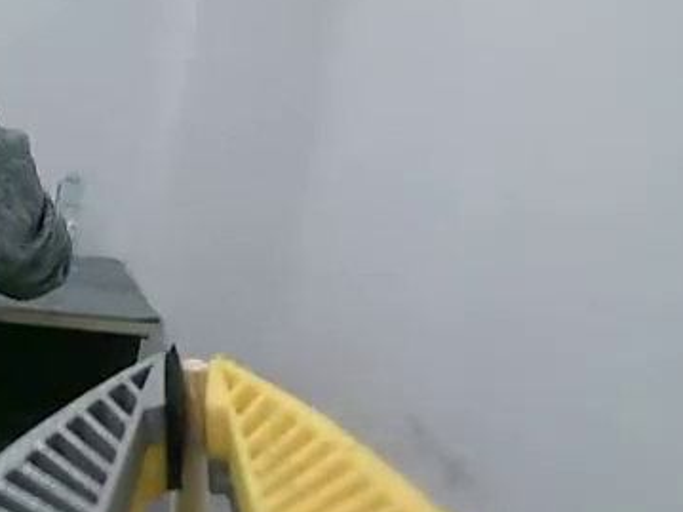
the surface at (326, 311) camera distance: 1.23 m
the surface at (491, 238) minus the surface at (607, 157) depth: 0.13 m
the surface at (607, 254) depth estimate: 0.81 m
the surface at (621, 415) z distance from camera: 0.80 m
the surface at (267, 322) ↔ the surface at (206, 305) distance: 0.17 m
